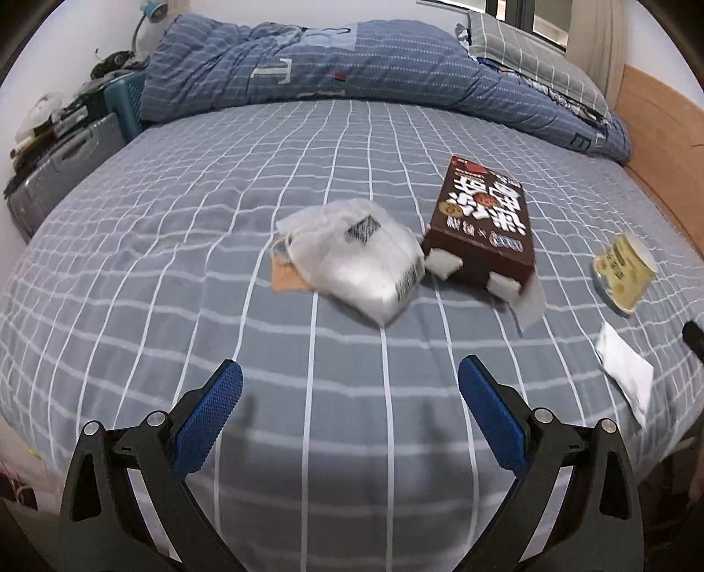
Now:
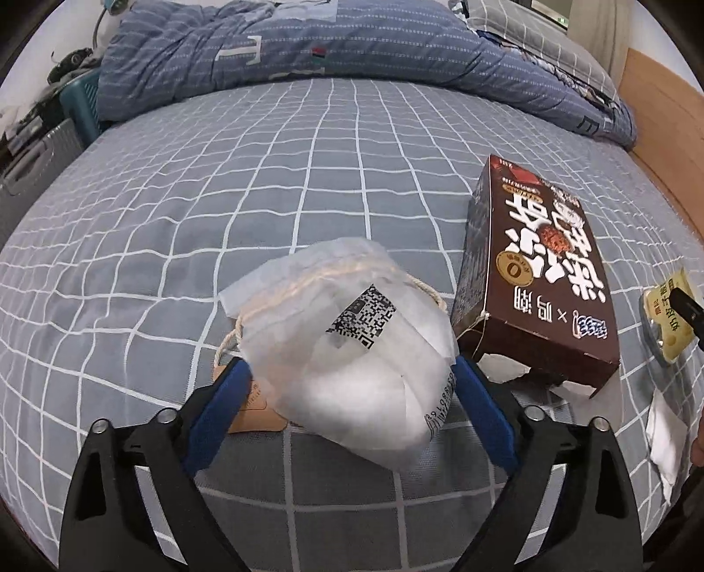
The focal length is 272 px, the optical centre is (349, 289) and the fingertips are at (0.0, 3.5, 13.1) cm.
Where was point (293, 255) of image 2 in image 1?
[324, 206]
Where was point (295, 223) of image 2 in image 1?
[325, 195]
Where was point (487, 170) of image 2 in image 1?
[449, 166]
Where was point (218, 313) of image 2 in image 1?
[274, 238]
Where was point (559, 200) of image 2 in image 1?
[500, 182]
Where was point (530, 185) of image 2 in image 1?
[477, 173]
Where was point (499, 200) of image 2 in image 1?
[449, 179]
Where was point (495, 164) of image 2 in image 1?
[454, 161]
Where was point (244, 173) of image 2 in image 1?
[287, 167]
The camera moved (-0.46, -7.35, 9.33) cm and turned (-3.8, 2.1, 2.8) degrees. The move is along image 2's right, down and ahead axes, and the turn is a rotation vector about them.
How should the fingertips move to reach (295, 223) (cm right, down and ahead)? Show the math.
Same point in image 1: (325, 195)
Lens distortion: too large to triangulate
Estimated depth ≈ 18.6 cm
Right of the camera ≈ -3.9 cm
Down from the camera ≈ -4.7 cm
From the fingertips = (right, down, depth) - fingertips = (-3.9, -4.7, 18.6) - (0.0, 3.5, 13.1) = (-3.9, -8.2, 5.5) cm
If I closed now, would that point be between the fingertips? no
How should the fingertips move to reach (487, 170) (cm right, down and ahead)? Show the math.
Same point in image 1: (449, 166)
Lens distortion: too large to triangulate
Estimated depth ≈ 16.0 cm
Right of the camera ≈ 9.7 cm
Down from the camera ≈ -8.4 cm
From the fingertips = (right, down, depth) - fingertips = (9.7, -8.4, 16.0) - (0.0, 3.5, 13.1) = (9.7, -11.9, 2.9) cm
If I closed now, would that point be between the fingertips? no
